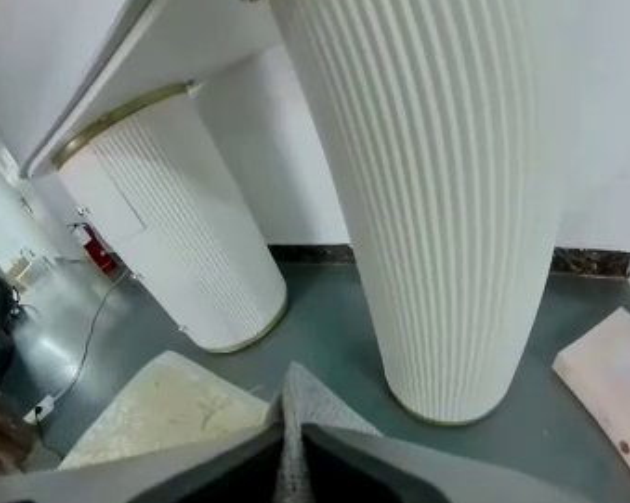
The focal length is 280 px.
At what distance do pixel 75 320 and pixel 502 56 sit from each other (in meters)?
2.280

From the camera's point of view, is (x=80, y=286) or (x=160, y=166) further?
(x=80, y=286)

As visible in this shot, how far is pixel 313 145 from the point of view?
81.8cm

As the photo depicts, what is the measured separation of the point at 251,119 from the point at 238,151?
0.431 ft

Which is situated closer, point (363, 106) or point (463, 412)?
point (363, 106)

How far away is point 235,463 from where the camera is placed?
0.067m

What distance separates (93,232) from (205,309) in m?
1.879

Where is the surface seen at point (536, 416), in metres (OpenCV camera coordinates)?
(0.458, 0.319, 0.434)

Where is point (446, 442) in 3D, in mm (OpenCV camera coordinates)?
(273, 375, 463)

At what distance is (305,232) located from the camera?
104.4 centimetres

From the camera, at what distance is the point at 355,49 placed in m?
0.194

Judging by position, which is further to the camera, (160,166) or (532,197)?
(160,166)

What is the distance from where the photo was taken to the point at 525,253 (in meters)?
0.254

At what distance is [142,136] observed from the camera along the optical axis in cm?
52.0

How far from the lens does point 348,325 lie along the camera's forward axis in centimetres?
80.7

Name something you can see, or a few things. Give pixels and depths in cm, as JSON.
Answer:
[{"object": "thin grey speckled cloth", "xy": [290, 481], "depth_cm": 7.6}]

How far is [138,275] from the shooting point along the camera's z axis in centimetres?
68.9

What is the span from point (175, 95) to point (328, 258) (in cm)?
73.9
